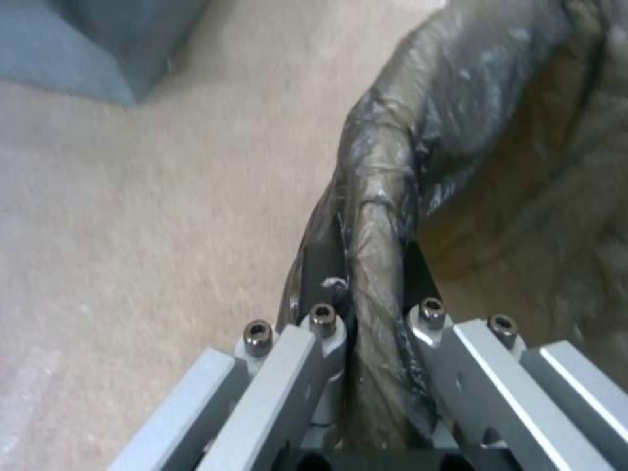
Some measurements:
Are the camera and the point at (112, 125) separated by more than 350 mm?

yes

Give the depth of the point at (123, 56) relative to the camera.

511 mm

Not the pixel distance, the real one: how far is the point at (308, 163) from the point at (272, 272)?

154 mm

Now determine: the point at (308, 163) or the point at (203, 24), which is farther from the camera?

the point at (203, 24)

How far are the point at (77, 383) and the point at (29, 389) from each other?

58 mm

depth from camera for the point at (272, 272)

432 mm

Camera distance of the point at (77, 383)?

380 mm

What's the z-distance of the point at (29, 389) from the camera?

379 mm

